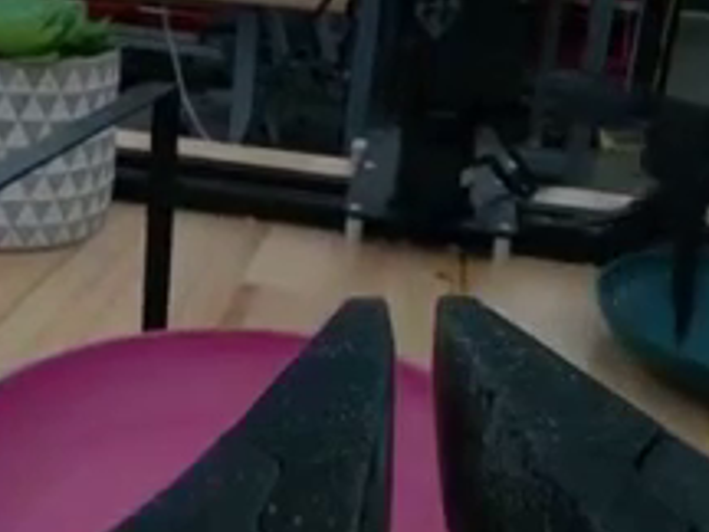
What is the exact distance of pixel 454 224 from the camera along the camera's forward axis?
80.0 cm

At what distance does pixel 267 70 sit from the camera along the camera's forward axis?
3.384 m

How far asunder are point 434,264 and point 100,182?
24.7 centimetres

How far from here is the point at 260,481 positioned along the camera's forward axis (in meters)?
0.069

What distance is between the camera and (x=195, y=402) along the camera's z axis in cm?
42.2

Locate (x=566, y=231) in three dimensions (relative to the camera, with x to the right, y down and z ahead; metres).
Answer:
(0.160, -0.027, 0.812)

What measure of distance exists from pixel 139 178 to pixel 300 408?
793 mm

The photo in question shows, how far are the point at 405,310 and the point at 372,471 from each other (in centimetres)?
61.9

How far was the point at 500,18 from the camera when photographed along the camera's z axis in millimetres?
706

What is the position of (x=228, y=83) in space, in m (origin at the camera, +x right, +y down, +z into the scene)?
(-0.425, -0.611, 3.514)

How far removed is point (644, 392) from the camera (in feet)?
2.037

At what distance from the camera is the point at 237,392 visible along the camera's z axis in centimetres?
42.3

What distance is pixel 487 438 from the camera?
86 millimetres

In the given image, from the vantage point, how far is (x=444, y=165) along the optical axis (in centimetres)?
77.5

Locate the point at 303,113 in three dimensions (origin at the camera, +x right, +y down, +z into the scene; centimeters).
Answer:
(-16.5, -49.2, 338.4)
